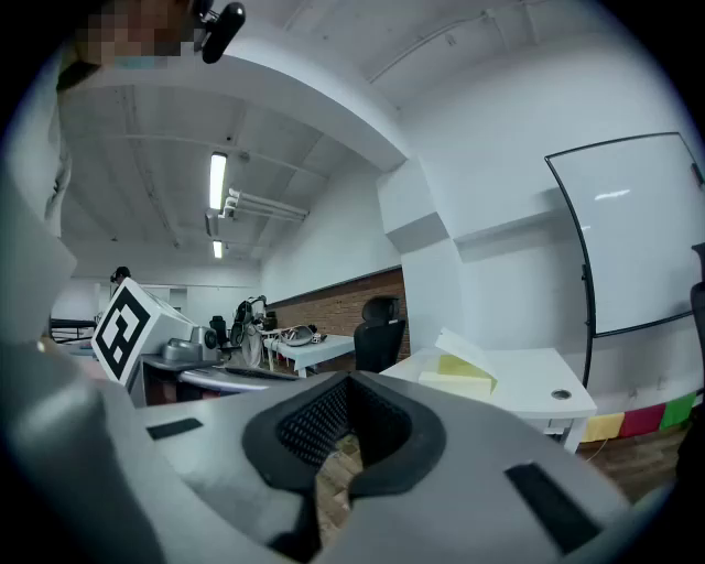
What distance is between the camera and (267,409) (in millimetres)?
59

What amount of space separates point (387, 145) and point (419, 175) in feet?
0.983

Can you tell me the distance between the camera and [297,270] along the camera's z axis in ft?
8.925

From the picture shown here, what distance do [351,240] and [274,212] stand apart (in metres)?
1.578

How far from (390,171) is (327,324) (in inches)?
76.56

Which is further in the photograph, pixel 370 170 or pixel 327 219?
pixel 327 219

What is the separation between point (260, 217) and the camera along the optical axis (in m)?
2.959

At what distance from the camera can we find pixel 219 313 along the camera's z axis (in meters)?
3.995

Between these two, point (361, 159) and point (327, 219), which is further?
point (327, 219)

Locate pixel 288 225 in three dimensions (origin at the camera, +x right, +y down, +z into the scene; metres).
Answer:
(-1.358, -1.270, 3.213)

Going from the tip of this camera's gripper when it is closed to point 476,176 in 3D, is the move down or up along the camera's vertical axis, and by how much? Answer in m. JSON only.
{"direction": "up", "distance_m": 0.765}

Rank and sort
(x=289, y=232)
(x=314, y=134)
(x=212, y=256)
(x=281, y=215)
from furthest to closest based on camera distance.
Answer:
(x=212, y=256), (x=289, y=232), (x=281, y=215), (x=314, y=134)

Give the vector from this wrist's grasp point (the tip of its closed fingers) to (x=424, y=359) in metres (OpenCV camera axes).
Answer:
(0.400, 0.352, 0.714)

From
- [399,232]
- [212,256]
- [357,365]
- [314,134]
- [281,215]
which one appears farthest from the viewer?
[212,256]

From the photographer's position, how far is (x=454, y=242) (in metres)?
0.981

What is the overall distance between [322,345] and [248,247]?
3.963 m

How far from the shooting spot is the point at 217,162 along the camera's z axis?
4.265 feet

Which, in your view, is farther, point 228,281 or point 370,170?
point 228,281

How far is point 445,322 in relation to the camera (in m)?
0.961

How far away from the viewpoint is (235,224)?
9.645 feet

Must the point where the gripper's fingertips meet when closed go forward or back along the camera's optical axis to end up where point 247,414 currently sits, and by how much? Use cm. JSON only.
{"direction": "back", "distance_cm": 5.4}

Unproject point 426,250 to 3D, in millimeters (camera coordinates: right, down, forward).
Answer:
(513, -245, 1077)

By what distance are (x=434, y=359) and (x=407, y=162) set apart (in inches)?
50.55

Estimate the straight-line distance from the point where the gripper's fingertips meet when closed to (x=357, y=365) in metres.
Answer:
0.900

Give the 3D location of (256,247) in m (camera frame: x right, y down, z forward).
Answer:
(-2.636, -1.051, 4.065)

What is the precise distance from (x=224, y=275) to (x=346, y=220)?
176.21 inches

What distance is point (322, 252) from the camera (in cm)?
218.3
